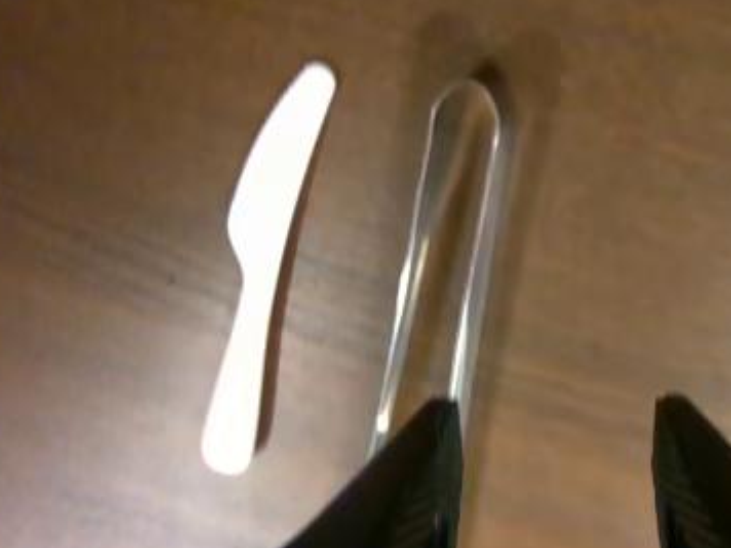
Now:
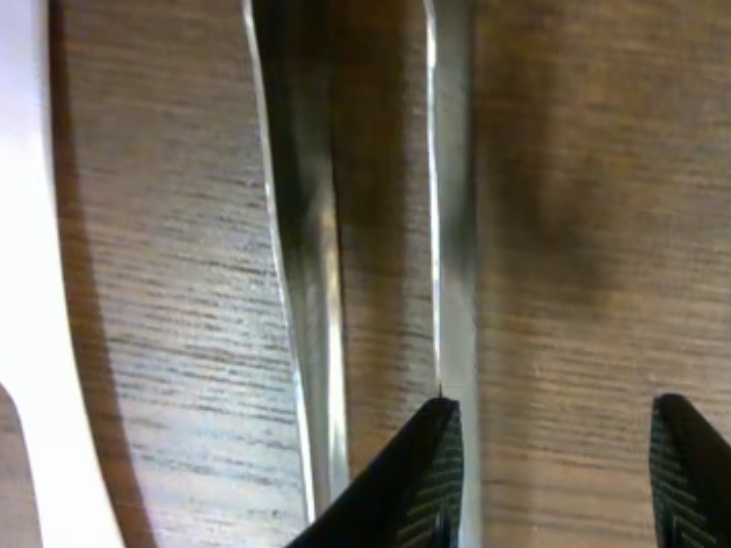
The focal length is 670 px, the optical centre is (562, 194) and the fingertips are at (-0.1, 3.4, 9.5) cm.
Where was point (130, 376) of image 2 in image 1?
[301, 277]
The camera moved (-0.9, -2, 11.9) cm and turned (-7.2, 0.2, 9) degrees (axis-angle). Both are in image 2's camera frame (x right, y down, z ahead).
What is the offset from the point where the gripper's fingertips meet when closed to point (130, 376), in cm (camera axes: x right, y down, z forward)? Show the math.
Same point in image 1: (301, 277)
Lens distortion: small
Corrected for the turn = (301, 277) rotated by (7.2, -0.2, -9) degrees = (311, 232)
Shift in x = 311 - 130 = 181 px
Pixels from centre = 311 - 562 = -251 px
Depth = (focal length * move right - pixels from centre * move ahead) / shift = (670 * (-0.9) - (-251) * 11.9) / 181 = (-603 - (-2986.9)) / 181 = 2383.9 / 181 = 13.2 cm
Right of the camera = (x - centre x) * depth / focal length = (130 - 562) * 13.2 / 670 = -8.5 cm
Down from the camera = (y - centre y) * depth / focal length = (376 - 194) * 13.2 / 670 = 3.6 cm
From the fingertips = (right, down, depth) - fingertips = (-8.5, 3.6, 13.2) - (-0.1, 3.4, 9.5) = (-8.4, 0.2, 3.7) cm
Between the fingers? no
